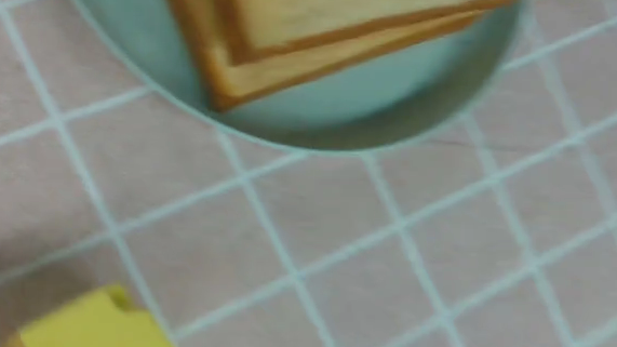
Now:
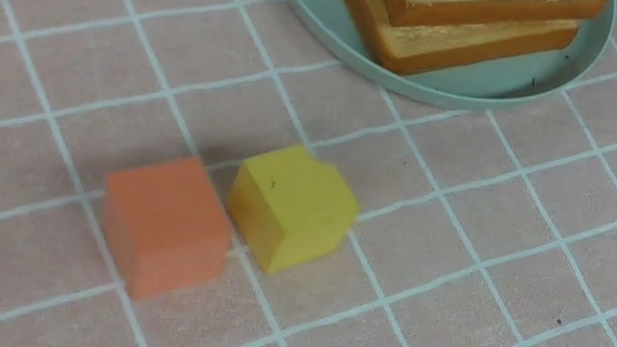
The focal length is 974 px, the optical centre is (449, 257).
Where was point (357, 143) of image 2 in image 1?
[183, 214]
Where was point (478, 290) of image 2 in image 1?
out of view
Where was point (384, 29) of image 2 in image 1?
[218, 57]
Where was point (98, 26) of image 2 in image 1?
out of view
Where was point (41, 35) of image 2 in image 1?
out of view
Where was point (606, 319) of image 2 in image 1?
out of view
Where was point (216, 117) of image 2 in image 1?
out of view
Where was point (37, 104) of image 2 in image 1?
out of view
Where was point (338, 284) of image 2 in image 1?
out of view
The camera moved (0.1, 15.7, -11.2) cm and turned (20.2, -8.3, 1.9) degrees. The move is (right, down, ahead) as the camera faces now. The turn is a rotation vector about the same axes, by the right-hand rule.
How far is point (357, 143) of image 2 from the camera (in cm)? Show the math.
In image 1: (183, 214)
Lens distortion: small
Corrected for the turn = (183, 214) rotated by (-20.2, 8.3, -1.9) degrees = (327, 571)
Disparity in y = 571 - 143 = 428 px
Pixels from centre = 571 - 257 = 314 px
Depth = (focal length × move down - pixels from centre × move ahead) / disparity = (974 × 15.7 - 314 × (-11.2)) / 428 = (15291.8 - (-3516.8)) / 428 = 18808.6 / 428 = 43.9 cm
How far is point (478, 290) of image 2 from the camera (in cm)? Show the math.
In image 1: out of view, so can't triangulate
Estimated depth ≈ 42.4 cm
